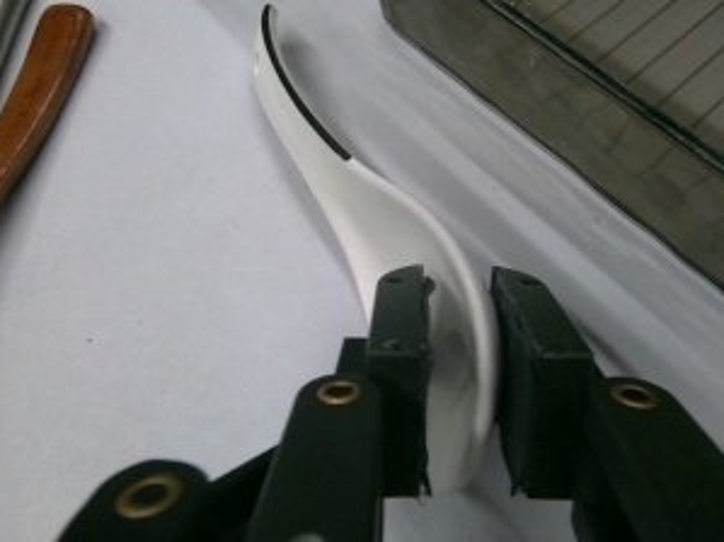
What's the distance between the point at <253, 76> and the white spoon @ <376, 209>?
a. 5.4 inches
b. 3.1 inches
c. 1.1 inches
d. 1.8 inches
b.
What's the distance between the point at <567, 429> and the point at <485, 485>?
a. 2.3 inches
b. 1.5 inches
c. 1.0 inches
c.
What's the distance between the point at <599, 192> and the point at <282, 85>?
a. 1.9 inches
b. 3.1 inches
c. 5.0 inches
b.
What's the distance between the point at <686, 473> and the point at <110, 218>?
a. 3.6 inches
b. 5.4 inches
b.
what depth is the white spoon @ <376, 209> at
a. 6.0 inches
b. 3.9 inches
b.
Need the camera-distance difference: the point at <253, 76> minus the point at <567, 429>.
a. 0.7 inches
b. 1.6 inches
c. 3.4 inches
c.
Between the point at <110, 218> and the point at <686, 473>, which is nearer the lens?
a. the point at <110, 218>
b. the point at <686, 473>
b.
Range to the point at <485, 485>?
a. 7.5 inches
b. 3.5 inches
b.
